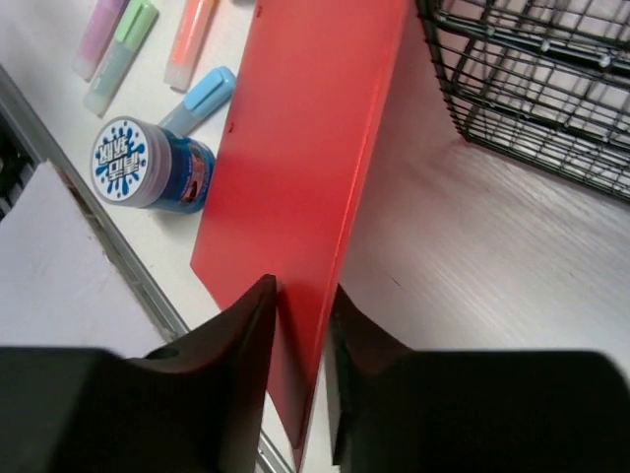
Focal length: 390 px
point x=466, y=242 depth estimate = 9.5 in
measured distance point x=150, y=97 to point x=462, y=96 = 11.9 in
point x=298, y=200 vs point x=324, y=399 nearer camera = point x=298, y=200
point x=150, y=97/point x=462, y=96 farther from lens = point x=150, y=97
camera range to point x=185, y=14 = 12.7 in
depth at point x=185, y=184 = 11.5 in
